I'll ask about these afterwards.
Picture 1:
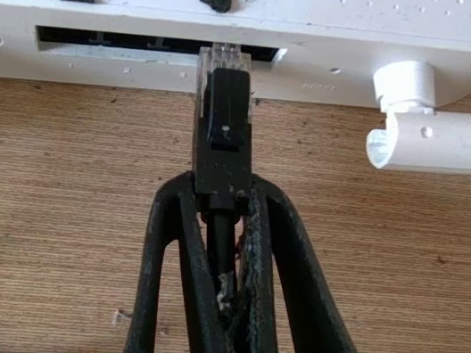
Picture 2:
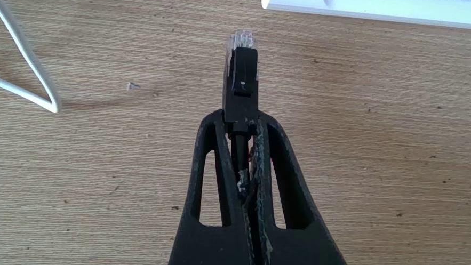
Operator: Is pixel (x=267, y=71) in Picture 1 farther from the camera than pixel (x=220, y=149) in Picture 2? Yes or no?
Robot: Yes.
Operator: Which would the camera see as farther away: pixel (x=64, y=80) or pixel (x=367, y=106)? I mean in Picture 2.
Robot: pixel (x=367, y=106)
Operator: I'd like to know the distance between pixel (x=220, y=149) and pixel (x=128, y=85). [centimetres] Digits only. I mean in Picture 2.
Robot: 6.6
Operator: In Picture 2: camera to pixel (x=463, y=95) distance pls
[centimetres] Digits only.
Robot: 18.1
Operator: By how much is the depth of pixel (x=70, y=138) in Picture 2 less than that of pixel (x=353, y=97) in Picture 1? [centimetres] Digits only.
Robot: 2.4
